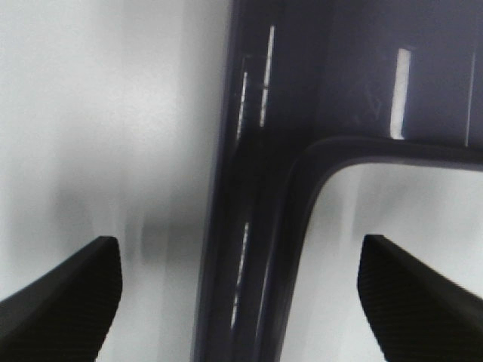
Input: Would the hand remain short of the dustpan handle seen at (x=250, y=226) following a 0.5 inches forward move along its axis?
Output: Yes
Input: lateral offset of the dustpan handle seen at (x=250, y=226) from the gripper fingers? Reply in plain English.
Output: 0.2 inches right to line up with the dustpan handle seen at (x=250, y=226).
